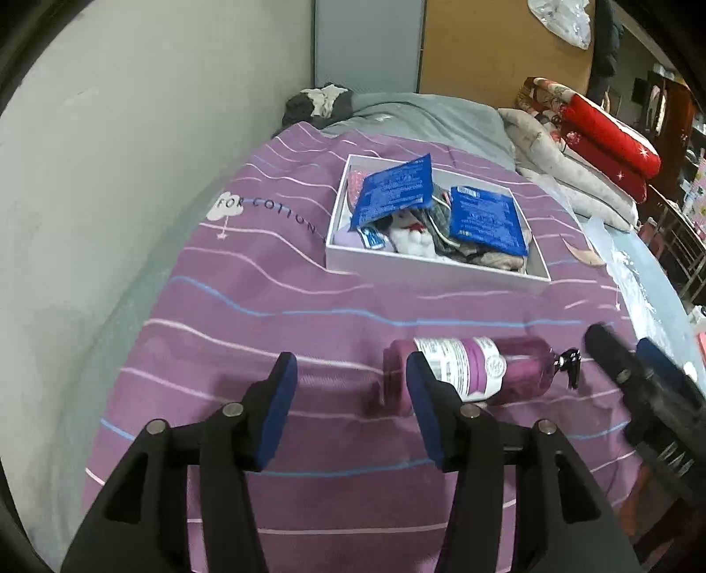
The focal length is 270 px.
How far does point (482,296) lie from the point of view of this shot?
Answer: 25.1 cm.
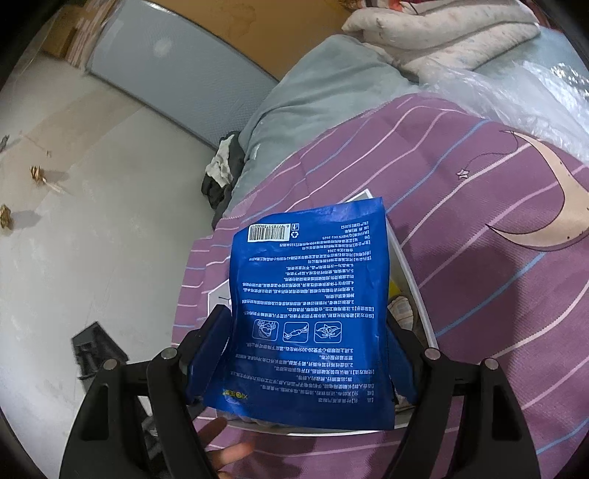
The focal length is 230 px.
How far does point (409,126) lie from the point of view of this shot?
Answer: 20.1 cm.
